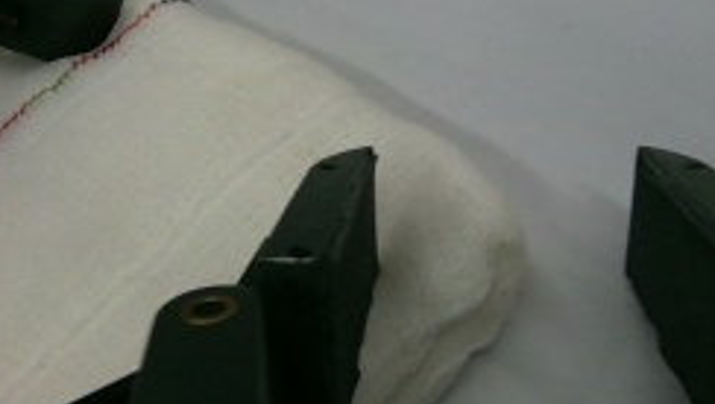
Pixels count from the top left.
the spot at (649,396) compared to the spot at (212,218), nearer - the spot at (649,396)
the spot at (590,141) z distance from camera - 121 mm
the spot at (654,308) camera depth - 88 mm
